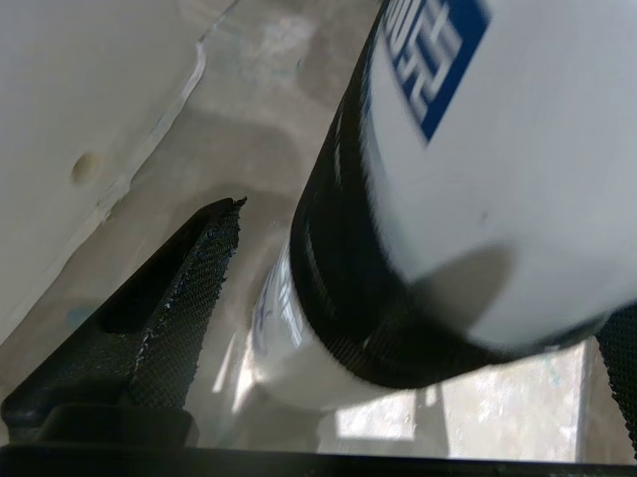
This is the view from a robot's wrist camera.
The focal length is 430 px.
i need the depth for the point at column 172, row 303 ~8.5cm
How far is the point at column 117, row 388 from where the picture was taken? ~6.9cm
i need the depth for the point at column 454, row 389 ~26.4cm
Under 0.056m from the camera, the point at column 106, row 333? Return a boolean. false
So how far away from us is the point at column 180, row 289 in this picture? ~8.9cm
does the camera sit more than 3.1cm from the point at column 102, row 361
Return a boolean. true
